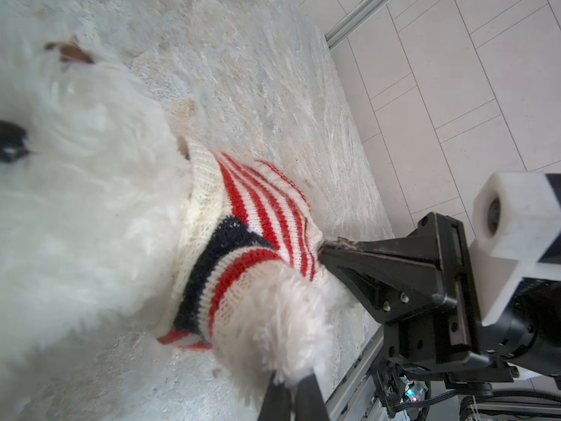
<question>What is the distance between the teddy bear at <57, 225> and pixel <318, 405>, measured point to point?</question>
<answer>roughly 3.3 inches</answer>
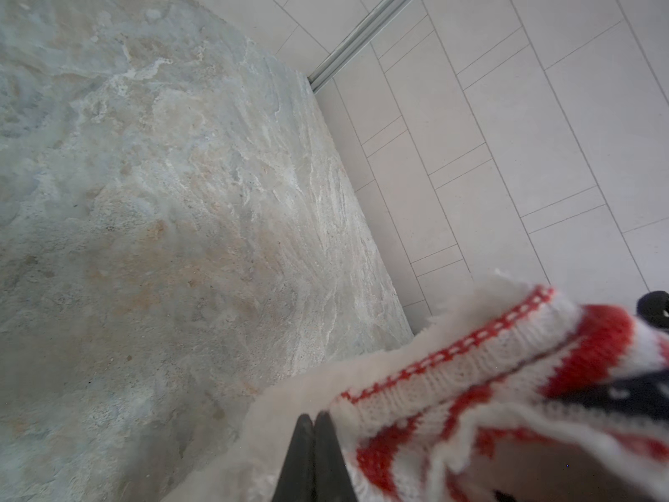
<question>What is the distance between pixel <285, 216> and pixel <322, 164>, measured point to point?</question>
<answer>roughly 9.6 inches</answer>
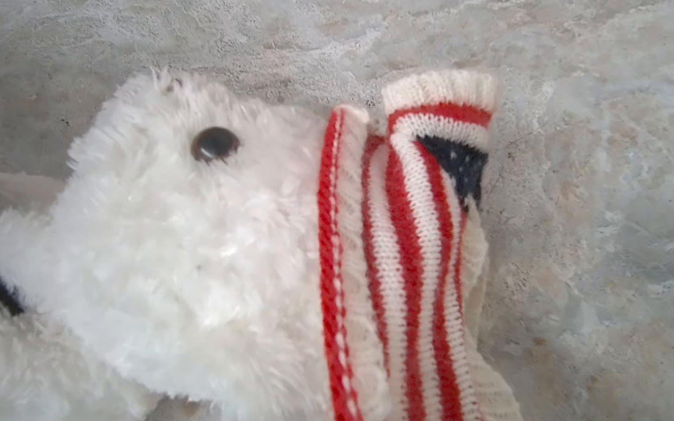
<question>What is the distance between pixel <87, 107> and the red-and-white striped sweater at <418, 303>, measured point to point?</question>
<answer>roughly 11.4 inches</answer>
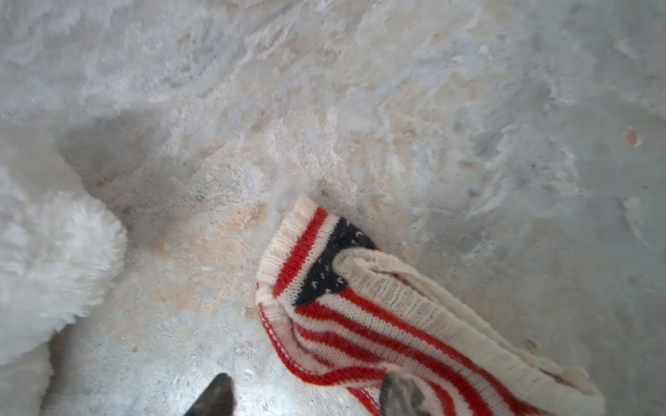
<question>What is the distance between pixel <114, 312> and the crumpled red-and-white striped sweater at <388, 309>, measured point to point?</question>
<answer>roughly 7.5 inches</answer>
